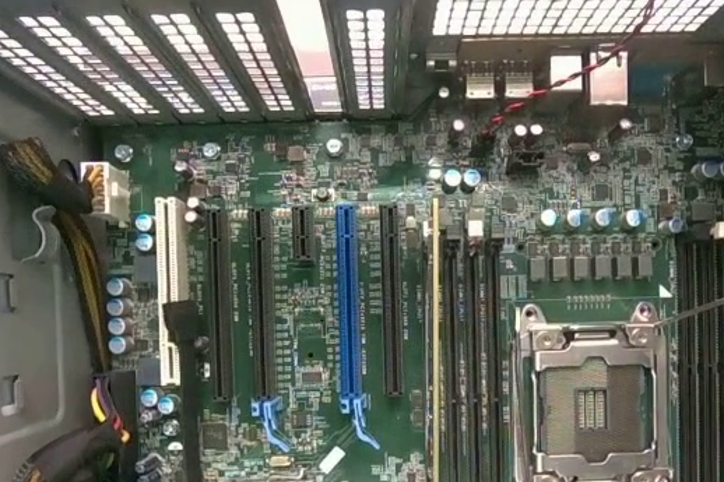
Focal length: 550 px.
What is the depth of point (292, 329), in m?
0.268
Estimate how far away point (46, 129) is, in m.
0.232
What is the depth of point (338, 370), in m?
0.269
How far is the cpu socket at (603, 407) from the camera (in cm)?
27.7
